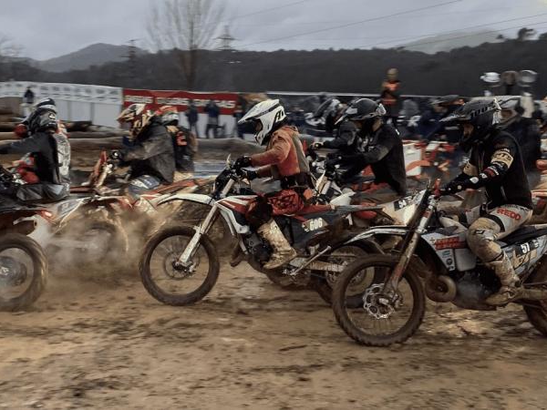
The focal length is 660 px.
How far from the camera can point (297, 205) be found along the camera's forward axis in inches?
244

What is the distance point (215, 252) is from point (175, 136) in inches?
126

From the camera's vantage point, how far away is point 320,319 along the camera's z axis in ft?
20.4

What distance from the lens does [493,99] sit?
5.61 meters

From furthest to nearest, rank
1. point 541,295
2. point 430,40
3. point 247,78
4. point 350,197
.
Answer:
point 247,78 > point 430,40 > point 350,197 > point 541,295

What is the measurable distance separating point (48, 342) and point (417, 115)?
1383cm

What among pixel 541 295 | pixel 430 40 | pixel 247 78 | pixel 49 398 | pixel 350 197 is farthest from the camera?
pixel 247 78

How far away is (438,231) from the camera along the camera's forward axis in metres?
5.54

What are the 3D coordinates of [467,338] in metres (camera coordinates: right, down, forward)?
(1.69, 1.16, 5.72)

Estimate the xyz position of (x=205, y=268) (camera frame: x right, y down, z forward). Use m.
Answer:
(-0.66, 0.61, 6.34)

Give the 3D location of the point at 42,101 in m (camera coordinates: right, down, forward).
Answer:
(-2.66, -1.19, 7.54)

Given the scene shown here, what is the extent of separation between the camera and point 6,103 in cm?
2341

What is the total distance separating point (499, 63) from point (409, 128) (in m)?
16.0

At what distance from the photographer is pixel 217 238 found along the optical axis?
812 cm

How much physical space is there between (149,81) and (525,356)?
147 feet

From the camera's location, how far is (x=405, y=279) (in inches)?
212

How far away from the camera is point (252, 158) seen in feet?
20.0

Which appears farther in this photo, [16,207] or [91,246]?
[91,246]

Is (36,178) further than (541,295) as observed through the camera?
Yes

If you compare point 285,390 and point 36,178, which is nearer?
point 285,390

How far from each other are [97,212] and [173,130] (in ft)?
6.42

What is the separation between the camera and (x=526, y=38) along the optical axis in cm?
3020

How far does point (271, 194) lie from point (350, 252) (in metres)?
0.94
